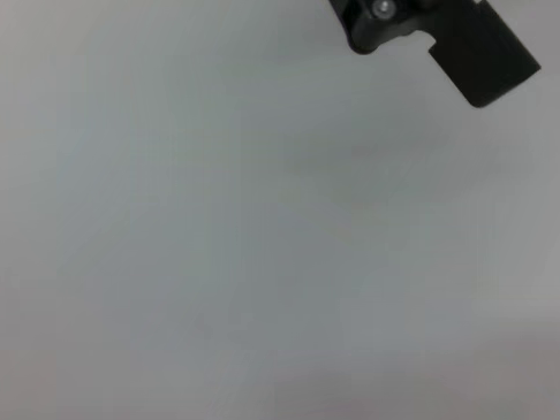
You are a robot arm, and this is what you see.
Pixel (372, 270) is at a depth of 0.216 m.
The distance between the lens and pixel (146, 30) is 0.244 m.
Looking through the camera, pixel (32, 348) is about 0.215 m away.
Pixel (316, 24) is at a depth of 0.241 m.
